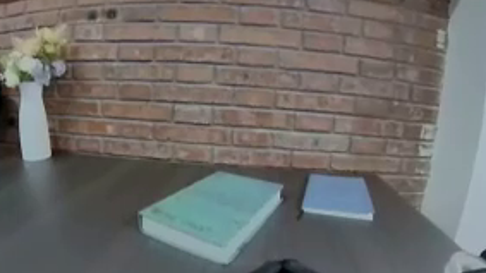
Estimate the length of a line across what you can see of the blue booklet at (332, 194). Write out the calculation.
True size ≈ 14.6 cm
Endpoints: (306, 191), (369, 199)
Size in pixels = sqrt((369 - 306)^2 + (199 - 191)^2) = 64 px
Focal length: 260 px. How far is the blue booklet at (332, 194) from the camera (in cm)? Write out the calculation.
Distance = focal length * true size / size in pixels = 260 * 14.6 / 64 = 59.3 cm
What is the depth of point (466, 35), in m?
0.643
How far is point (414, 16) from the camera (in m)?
0.712
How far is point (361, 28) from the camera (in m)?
0.713
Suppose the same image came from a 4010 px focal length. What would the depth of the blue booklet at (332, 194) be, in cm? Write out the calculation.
Distance = focal length * true size / size in pixels = 4010 * 14.6 / 64 = 914.8 cm
